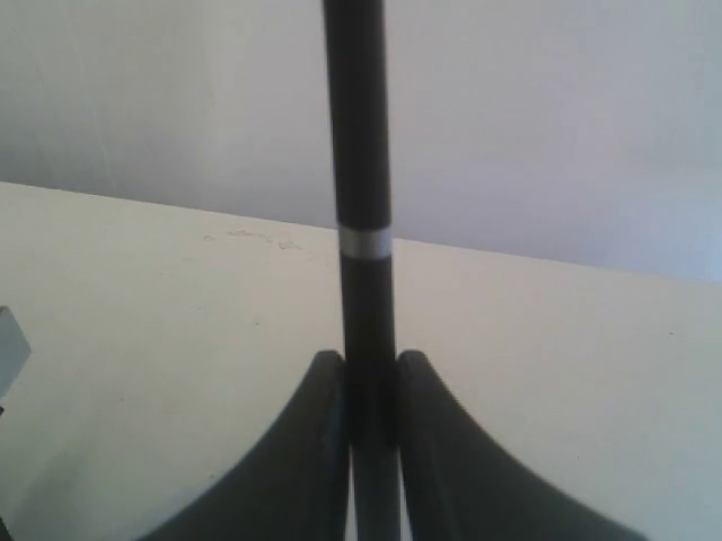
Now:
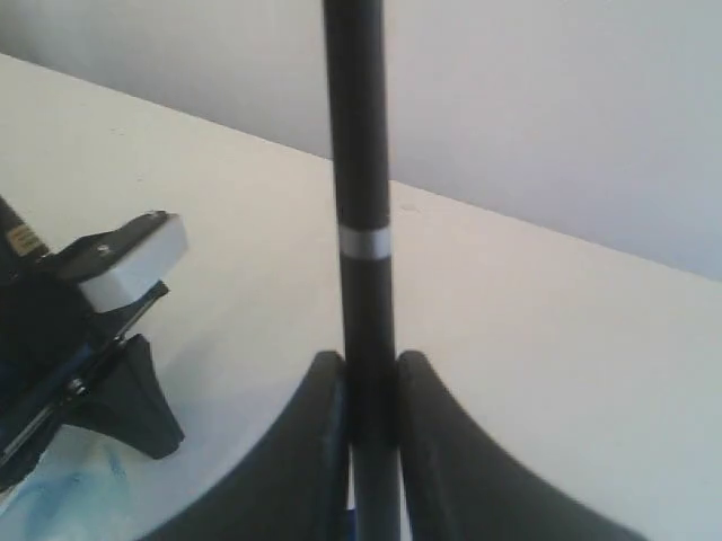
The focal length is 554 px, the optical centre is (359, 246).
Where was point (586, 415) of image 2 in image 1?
[536, 433]
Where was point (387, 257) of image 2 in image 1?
moved
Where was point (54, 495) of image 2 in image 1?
out of view
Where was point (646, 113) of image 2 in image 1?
[506, 114]
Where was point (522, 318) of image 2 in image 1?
[441, 342]
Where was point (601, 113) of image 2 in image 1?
[464, 119]
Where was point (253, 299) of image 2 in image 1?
[120, 392]
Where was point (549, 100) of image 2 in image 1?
[411, 112]
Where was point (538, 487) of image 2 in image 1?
on the gripper
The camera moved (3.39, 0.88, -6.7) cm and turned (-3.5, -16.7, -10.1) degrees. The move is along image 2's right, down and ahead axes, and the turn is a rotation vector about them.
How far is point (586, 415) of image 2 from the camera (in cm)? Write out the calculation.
In image 1: (536, 433)
Lens distortion: small
With the camera's turn undone = (536, 433) rotated by (3.5, 16.7, 10.1) degrees = (691, 466)
Disparity in x = 691 − 586 = 105 px
Pixels from centre = 691 − 359 = 332 px
Depth = (focal length × move right − pixels from centre × move ahead) ÷ disparity = (554 × 3.39 − 332 × (-6.7)) ÷ 105 = (1878.06 − (-2224.4)) ÷ 105 = 4102.46 ÷ 105 = 39.1 cm
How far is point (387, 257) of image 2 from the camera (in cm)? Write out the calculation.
In image 1: it moved, so can't triangulate
Estimated depth ≈ 9.7 cm
